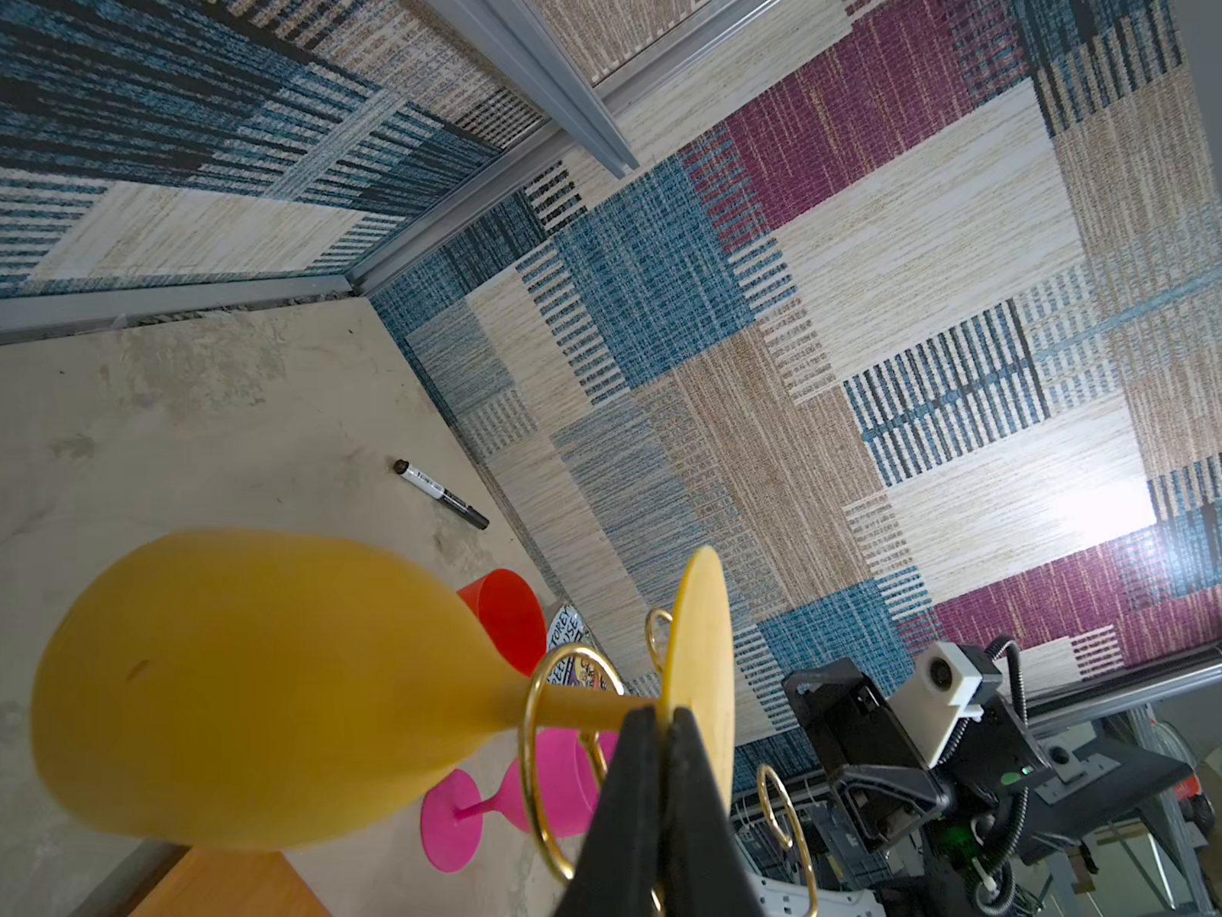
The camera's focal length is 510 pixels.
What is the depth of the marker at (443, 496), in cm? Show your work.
Actual span ≈ 14.1 cm
Edges: (394, 462), (486, 526)
Span in pixels = √((486 - 394)² + (526 - 462)²) = 112 px
Distance from the camera = focal length · actual span / span in pixels = 510 · 14.1 / 112 = 64.2 cm
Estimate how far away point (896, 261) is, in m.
0.624
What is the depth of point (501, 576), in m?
0.422
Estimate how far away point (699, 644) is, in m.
0.115
